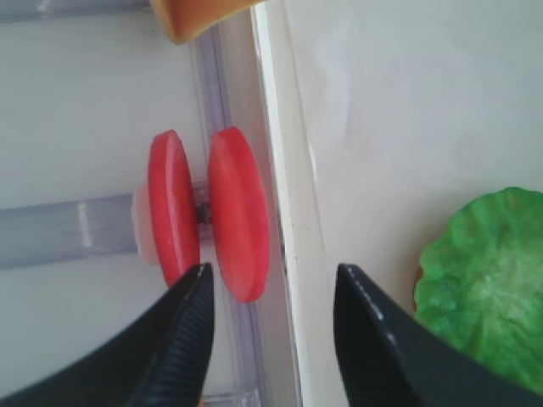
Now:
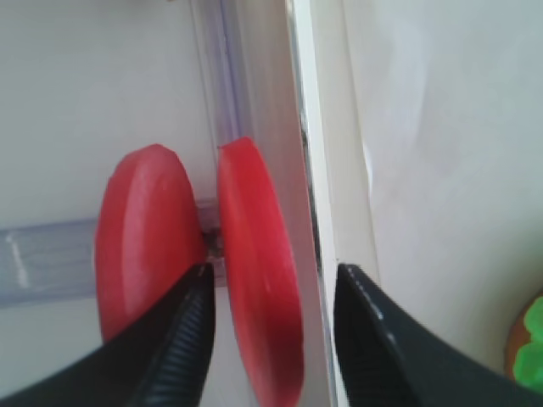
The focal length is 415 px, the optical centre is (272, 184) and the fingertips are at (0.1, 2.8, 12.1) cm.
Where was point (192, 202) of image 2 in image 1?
[190, 183]
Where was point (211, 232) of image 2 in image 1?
[202, 205]
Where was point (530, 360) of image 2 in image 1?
[425, 289]
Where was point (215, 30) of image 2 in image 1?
[207, 66]
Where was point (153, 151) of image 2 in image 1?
[172, 135]
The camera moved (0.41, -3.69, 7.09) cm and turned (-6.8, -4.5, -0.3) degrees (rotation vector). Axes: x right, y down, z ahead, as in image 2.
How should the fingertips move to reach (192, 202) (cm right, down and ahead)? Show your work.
Match in image 1: (190, 183)
Lens distortion: small
Corrected for the turn = (190, 183) rotated by (6.8, 4.5, 0.3) degrees = (223, 133)
Disparity in y = 133 − 202 = -69 px
Pixels from centre = 133 − 184 = -51 px
Depth = (focal length × move down − pixels from centre × move ahead) ÷ disparity = (415 × (-3.69) − (-51) × 7.09) ÷ (-69) = (-1531.35 − (-361.59)) ÷ (-69) = -1169.76 ÷ (-69) = 17.0 cm
Right of the camera = (x − centre x) × depth ÷ focal length = (192 − 272) × 17.0 ÷ 415 = -3.3 cm
Down from the camera = (y − centre y) × depth ÷ focal length = (202 − 184) × 17.0 ÷ 415 = 0.7 cm
From the fingertips = (right, down, depth) − fingertips = (-3.3, 0.7, 17.0) − (0.1, 2.8, 12.1) = (-3.4, -2.1, 4.9) cm
Between the fingers? no
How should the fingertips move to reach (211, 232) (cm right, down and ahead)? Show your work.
Match in image 1: (202, 205)
Lens distortion: small
Corrected for the turn = (202, 205) rotated by (6.8, 4.5, 0.3) degrees = (235, 155)
Disparity in y = 155 − 232 = -77 px
Pixels from centre = 155 − 184 = -29 px
Depth = (focal length × move down − pixels from centre × move ahead) ÷ disparity = (415 × (-3.69) − (-29) × 7.09) ÷ (-77) = (-1531.35 − (-205.61)) ÷ (-77) = -1325.74 ÷ (-77) = 17.2 cm
Right of the camera = (x − centre x) × depth ÷ focal length = (211 − 272) × 17.2 ÷ 415 = -2.5 cm
Down from the camera = (y − centre y) × depth ÷ focal length = (232 − 184) × 17.2 ÷ 415 = 2.0 cm
From the fingertips = (right, down, depth) − fingertips = (-2.5, 2.0, 17.2) − (0.1, 2.8, 12.1) = (-2.6, -0.8, 5.1) cm
Between the fingers? no
